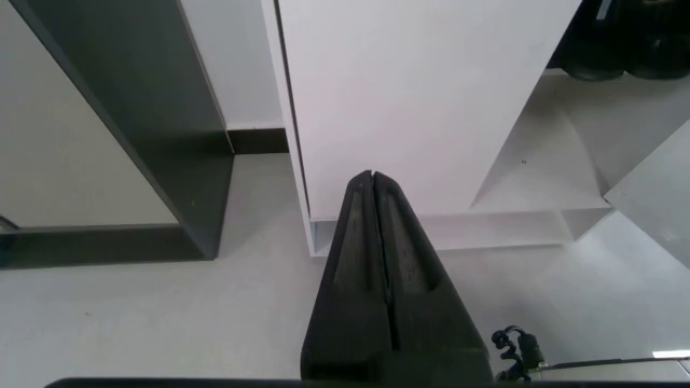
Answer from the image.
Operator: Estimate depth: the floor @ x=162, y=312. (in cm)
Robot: ~58.0 centimetres
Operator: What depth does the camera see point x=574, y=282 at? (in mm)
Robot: ~611 millimetres
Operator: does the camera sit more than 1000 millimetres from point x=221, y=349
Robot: No
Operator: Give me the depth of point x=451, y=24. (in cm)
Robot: ~29.2 centimetres
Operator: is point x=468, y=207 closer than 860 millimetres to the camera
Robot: Yes
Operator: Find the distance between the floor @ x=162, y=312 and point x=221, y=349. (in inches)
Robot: ~4.8 inches
